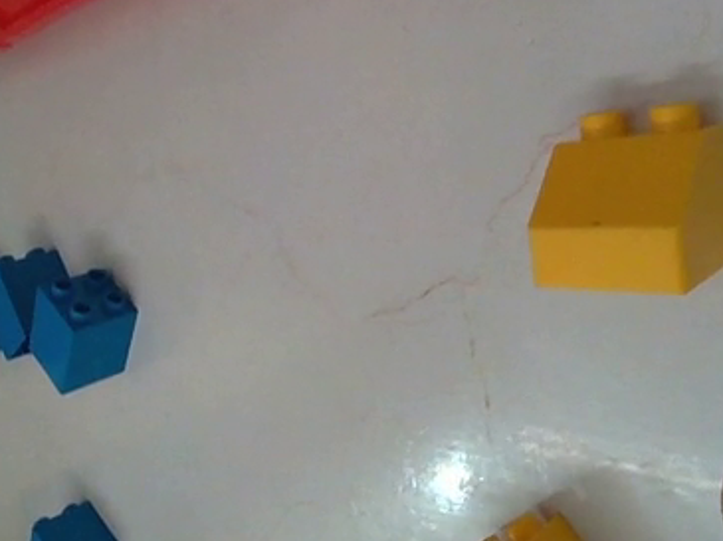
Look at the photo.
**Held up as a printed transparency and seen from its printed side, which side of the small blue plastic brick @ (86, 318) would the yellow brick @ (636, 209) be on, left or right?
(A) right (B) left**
A

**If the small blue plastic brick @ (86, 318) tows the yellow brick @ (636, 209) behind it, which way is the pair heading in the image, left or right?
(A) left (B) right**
A

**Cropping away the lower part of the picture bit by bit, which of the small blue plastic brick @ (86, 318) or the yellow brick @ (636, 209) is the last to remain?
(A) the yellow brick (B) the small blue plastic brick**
A

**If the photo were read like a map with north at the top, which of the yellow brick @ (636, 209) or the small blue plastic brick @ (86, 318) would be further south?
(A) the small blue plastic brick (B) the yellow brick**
A

